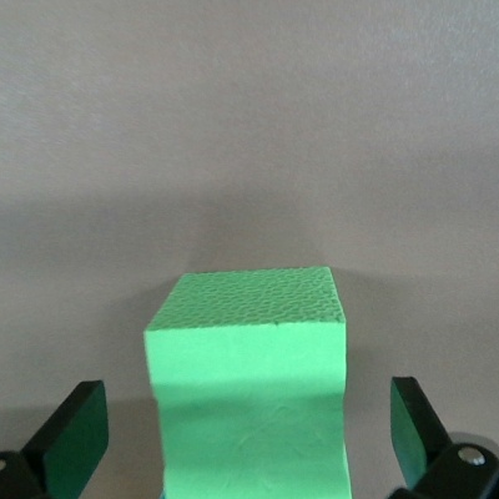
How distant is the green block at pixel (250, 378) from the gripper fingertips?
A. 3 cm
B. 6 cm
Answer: A. 3 cm
